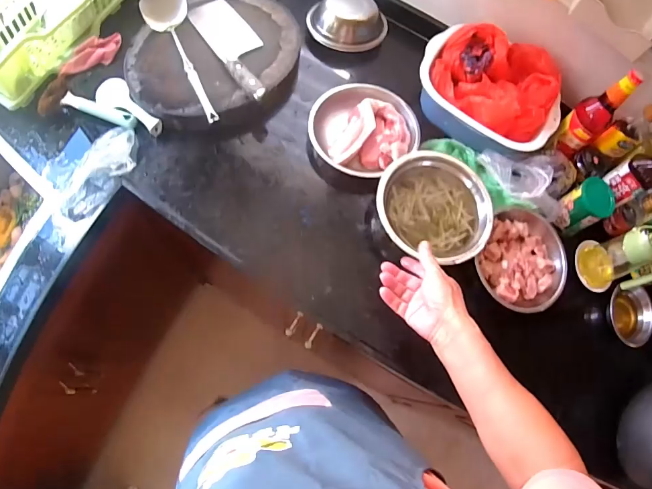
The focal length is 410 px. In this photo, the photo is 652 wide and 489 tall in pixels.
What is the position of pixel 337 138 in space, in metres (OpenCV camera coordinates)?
(0.016, -0.182, 0.692)

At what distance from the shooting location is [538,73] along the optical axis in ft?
2.116

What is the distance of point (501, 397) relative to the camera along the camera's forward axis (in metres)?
0.418

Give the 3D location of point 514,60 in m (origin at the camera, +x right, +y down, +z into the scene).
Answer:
(0.356, -0.367, 0.687)

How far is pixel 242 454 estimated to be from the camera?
333 millimetres

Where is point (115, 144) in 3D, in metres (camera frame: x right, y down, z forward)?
(-0.382, -0.178, 0.653)

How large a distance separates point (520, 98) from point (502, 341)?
434 millimetres

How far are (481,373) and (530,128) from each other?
17.58 inches

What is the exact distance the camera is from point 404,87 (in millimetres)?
860

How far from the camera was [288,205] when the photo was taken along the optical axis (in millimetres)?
657

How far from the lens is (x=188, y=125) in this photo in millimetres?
697

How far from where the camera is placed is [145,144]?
0.687 meters

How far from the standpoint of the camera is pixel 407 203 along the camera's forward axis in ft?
2.166

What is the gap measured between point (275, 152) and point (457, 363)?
46.1 cm

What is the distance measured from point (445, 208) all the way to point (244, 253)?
335 mm

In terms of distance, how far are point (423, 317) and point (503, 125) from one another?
36.4cm

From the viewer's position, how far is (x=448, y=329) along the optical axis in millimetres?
477
